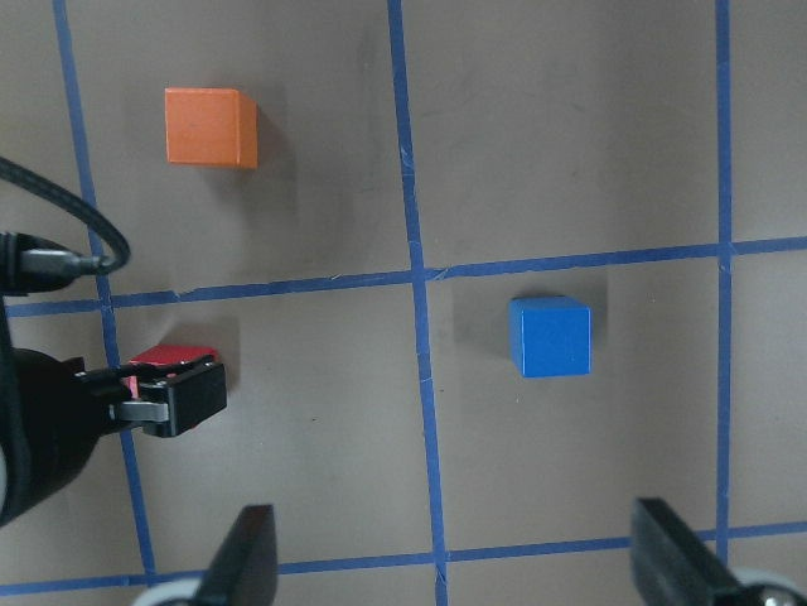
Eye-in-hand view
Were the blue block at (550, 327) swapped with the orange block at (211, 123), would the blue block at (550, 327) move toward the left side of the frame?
Yes.
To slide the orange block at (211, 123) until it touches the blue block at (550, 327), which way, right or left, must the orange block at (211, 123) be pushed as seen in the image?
Right.
